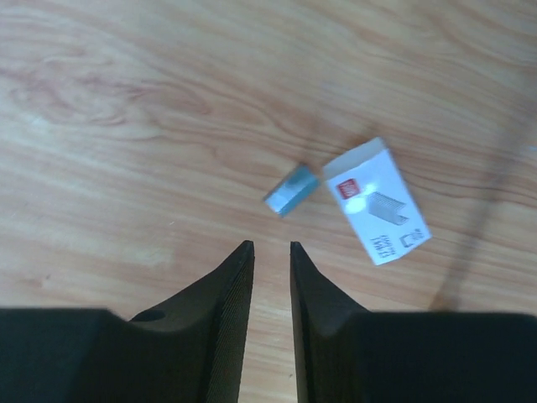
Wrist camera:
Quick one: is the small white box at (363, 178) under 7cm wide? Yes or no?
Yes.

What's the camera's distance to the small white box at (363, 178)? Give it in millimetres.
158mm.

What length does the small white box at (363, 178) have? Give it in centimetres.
5.7cm.

